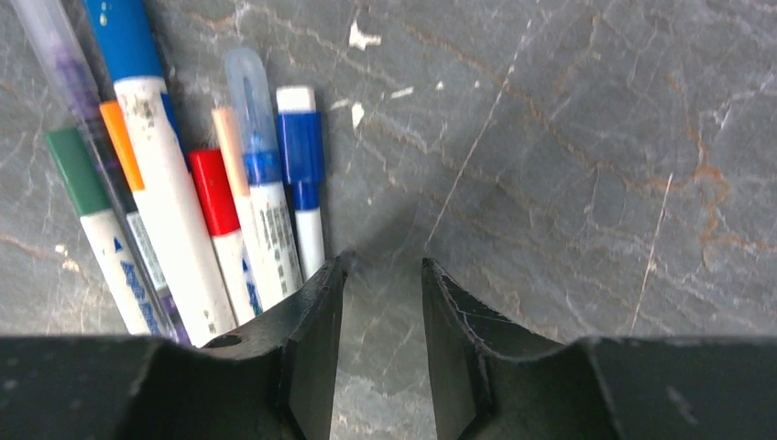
Can you see if the dark blue pen cap at column 300, row 142 is left of the fingertips?
Yep.
Is the dark blue pen cap at column 300, row 142 beyond where the jaws end up after a 10 mm advance along their pointing direction?
Yep.
